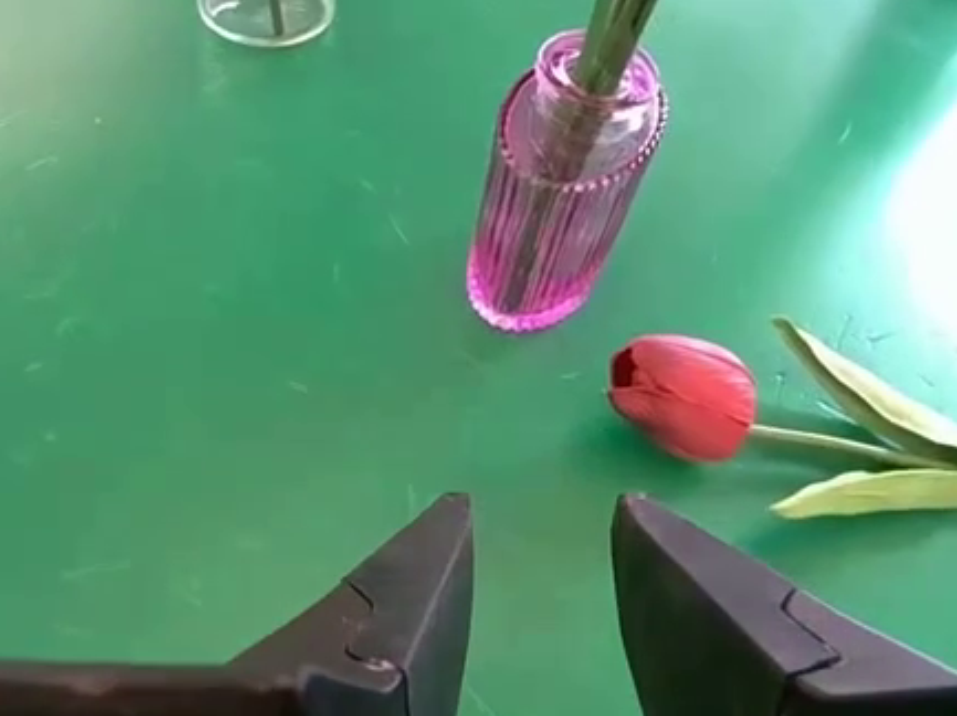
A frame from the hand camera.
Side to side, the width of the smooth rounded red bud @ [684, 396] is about 1.8 inches.
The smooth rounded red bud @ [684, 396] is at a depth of 8.6 inches.
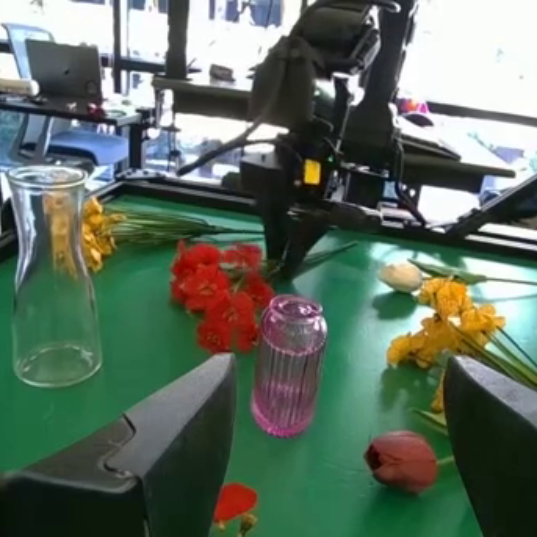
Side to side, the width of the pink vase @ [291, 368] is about 1.6 inches.
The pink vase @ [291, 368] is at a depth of 12.0 inches.
